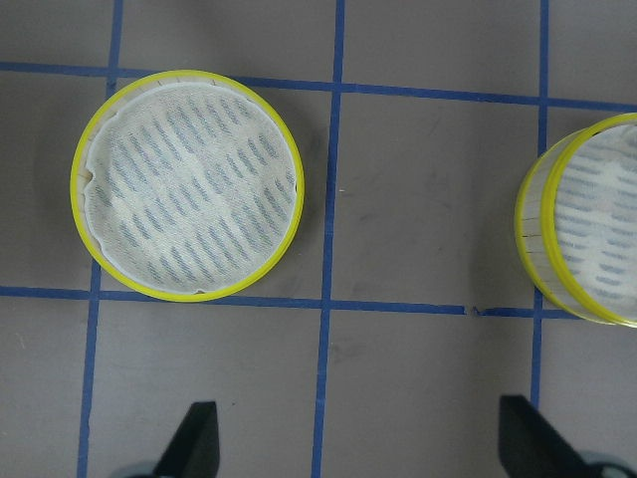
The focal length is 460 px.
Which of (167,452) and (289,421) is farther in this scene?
(289,421)

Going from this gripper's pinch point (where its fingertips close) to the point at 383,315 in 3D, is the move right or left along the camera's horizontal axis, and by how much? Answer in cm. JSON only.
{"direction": "right", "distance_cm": 5.4}

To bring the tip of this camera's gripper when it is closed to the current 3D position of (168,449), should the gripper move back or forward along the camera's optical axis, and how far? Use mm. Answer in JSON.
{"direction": "back", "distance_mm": 44}

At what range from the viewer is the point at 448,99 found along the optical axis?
20.19 inches

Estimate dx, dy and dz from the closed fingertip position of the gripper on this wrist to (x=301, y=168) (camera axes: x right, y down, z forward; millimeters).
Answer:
(-33, -125, 283)

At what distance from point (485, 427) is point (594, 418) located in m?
0.126

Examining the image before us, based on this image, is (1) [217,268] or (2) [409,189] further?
(2) [409,189]

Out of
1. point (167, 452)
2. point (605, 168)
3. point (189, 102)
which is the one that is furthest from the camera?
point (605, 168)

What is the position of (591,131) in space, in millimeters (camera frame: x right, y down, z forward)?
(274, -107, 470)

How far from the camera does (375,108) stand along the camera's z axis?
0.507 metres

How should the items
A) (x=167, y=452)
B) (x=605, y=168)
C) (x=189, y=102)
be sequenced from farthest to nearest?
(x=605, y=168) → (x=189, y=102) → (x=167, y=452)

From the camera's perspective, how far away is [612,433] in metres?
0.512

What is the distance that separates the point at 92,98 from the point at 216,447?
0.458 m

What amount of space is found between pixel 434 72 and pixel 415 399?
1.187ft

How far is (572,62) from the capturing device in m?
0.523

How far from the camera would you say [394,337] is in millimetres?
501

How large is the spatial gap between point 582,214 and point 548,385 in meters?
0.193

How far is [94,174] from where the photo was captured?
0.452 meters

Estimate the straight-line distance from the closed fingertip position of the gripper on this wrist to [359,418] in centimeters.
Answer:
36.3

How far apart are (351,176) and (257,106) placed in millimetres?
125

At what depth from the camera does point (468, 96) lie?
1.688 feet

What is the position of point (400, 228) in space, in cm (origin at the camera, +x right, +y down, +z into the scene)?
(8.3, -0.8, 50.5)

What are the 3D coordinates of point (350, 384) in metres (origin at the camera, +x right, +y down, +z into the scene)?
(0.028, 0.161, 0.496)

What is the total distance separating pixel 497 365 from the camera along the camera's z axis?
0.507 metres

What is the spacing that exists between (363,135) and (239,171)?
0.141 meters

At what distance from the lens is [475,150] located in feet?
1.685
